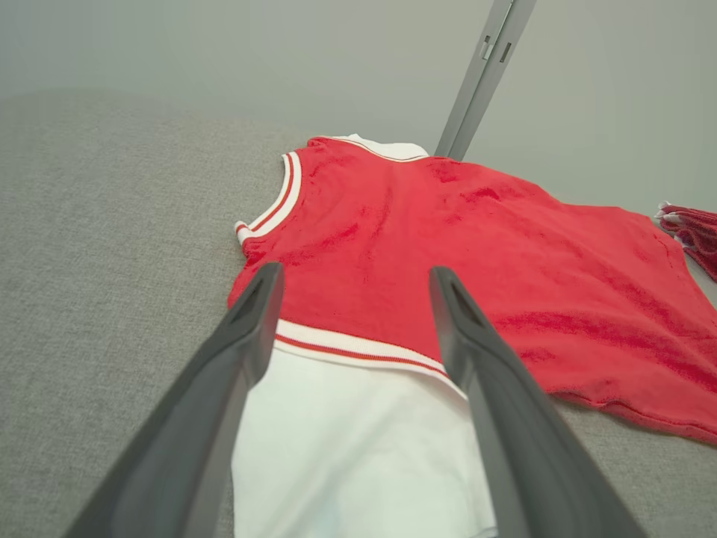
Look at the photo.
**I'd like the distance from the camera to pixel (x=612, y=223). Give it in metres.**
Maybe 0.386 m.

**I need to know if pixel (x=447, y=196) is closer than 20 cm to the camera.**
no

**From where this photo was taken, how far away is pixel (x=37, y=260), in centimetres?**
The camera is 18.4 cm from pixel (x=37, y=260).

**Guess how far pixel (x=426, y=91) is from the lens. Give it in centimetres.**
Estimated at 65.0 cm.

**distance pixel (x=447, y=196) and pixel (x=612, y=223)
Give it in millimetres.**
Straight line: 194 mm.

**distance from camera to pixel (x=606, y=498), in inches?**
2.1 in, roughly.

